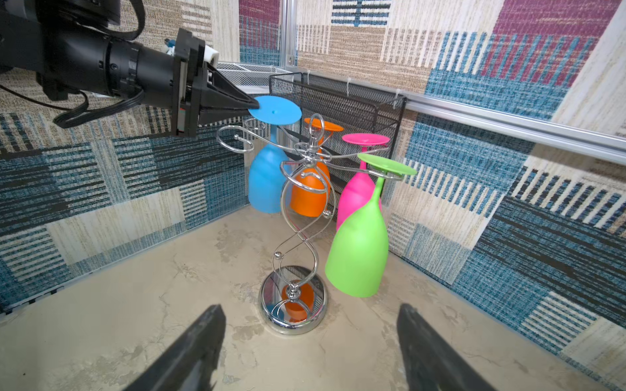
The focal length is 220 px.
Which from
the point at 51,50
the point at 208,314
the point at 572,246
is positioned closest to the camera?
the point at 208,314

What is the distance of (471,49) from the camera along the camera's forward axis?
41.8 centimetres

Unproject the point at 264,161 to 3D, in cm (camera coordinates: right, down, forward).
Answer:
(-7.7, -5.1, 35.5)

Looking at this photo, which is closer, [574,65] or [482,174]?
[574,65]

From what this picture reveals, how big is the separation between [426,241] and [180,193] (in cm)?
68.6

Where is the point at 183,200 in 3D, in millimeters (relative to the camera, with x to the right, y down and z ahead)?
(-376, 12, 643)

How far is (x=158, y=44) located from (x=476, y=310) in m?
0.893

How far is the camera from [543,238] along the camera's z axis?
17.51 inches

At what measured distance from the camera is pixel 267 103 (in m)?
0.320

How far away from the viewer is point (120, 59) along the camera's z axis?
0.209m

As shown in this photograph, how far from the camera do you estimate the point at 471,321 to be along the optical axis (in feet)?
1.642

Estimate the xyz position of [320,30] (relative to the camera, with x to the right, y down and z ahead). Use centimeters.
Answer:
(1.9, -42.5, 60.7)

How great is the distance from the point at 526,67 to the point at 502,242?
321 millimetres

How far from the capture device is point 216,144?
65.2cm

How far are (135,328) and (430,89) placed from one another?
730 mm

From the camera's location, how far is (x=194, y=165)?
0.628m

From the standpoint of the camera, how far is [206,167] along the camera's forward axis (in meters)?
0.656

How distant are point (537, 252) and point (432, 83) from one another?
1.267ft

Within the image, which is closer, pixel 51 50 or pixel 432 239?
pixel 51 50

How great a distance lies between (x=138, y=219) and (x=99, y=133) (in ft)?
0.702

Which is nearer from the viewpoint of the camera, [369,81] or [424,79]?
[424,79]

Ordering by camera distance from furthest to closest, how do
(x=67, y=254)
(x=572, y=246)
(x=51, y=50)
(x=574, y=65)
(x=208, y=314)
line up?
(x=67, y=254) → (x=572, y=246) → (x=574, y=65) → (x=51, y=50) → (x=208, y=314)

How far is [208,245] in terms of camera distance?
1.916 ft
